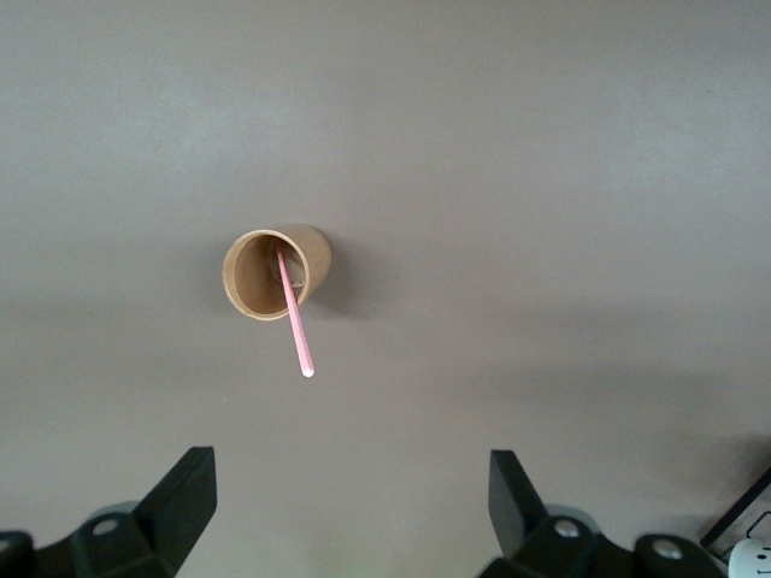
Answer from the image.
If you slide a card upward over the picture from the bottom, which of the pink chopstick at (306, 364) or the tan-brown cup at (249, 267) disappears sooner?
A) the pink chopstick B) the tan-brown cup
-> A) the pink chopstick
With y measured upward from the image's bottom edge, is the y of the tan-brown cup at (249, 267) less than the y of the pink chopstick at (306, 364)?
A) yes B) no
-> B) no
